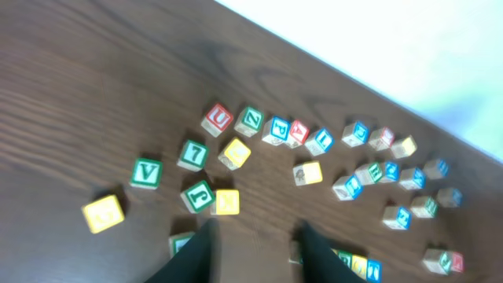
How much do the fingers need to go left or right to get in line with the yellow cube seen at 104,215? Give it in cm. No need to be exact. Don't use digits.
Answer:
left: sixteen centimetres
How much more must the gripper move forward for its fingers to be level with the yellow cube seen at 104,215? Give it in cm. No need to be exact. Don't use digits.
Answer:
fourteen centimetres
